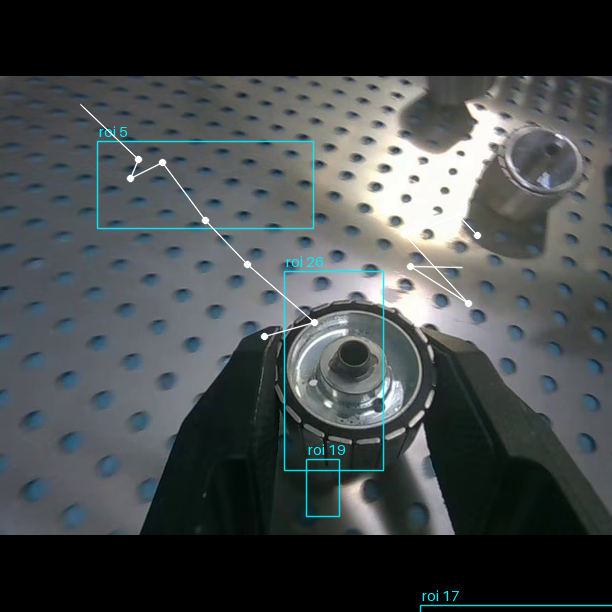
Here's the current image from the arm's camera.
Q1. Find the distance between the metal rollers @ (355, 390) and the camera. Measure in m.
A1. 0.086

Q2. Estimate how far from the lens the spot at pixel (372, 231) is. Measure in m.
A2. 0.168

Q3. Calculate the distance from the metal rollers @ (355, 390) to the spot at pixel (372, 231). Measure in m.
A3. 0.099

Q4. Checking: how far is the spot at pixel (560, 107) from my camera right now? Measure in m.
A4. 0.224

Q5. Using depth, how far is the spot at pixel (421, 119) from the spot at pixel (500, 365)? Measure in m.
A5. 0.145

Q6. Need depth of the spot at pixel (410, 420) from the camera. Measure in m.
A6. 0.083

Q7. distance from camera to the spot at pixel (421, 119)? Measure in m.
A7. 0.211

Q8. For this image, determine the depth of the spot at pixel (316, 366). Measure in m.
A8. 0.093

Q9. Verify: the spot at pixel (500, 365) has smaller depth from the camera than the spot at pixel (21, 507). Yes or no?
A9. no

